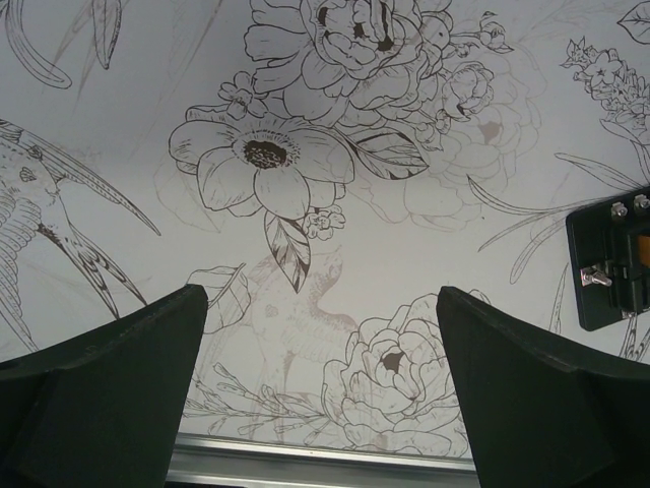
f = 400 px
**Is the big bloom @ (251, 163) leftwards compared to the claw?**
yep

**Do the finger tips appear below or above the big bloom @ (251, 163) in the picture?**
below

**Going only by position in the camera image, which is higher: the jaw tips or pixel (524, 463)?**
the jaw tips

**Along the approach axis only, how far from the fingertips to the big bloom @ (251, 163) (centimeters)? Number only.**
9.2

